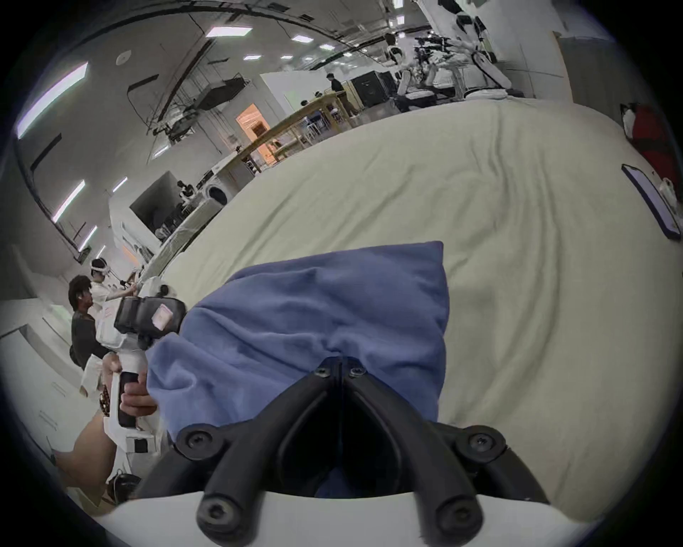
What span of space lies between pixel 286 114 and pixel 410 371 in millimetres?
7477

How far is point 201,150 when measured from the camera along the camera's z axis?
528.3 cm

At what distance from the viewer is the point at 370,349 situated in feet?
0.331

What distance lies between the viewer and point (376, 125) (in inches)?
26.40

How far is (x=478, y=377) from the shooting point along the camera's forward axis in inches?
3.49

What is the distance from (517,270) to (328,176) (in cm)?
40.1

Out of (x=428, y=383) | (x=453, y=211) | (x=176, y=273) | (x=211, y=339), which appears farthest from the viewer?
(x=176, y=273)

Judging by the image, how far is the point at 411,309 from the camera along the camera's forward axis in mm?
107

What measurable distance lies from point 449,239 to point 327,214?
18.4cm

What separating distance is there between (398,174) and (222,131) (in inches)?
337.08

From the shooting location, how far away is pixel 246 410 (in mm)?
102

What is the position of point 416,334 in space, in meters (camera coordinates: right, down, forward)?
(0.040, 0.032, 0.099)

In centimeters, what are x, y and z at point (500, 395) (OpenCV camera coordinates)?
(8.8, 6.8, 7.5)

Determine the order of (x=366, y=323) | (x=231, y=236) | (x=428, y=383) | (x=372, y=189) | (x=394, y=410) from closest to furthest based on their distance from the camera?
(x=394, y=410)
(x=428, y=383)
(x=366, y=323)
(x=372, y=189)
(x=231, y=236)

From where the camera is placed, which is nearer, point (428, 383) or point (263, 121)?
point (428, 383)

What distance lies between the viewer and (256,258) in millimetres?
302

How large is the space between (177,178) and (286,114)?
4282 millimetres

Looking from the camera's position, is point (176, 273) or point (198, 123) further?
point (198, 123)

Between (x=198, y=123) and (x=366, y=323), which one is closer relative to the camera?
(x=366, y=323)

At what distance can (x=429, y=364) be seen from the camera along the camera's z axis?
88 mm

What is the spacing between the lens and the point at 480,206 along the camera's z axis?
0.166 metres

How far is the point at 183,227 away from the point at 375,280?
2093 millimetres

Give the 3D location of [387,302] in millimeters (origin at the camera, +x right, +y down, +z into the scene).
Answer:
(27, 17, 113)
